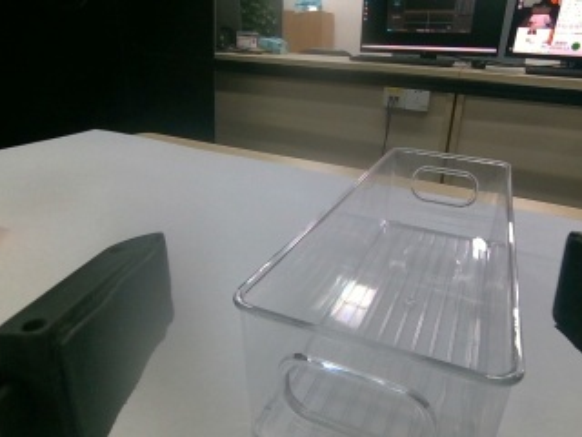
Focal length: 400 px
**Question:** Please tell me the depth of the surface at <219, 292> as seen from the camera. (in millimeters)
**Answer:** Around 278 millimeters.

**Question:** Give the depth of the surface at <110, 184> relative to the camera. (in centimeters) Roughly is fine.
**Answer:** Around 46 centimeters.

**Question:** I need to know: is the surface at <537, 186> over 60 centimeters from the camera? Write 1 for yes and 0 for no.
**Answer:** 1

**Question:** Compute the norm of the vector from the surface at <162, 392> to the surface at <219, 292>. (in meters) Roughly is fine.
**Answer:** Around 0.09 meters.

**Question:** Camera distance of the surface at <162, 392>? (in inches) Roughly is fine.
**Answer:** Around 8 inches.

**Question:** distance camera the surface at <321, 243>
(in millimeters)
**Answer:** Around 219 millimeters.

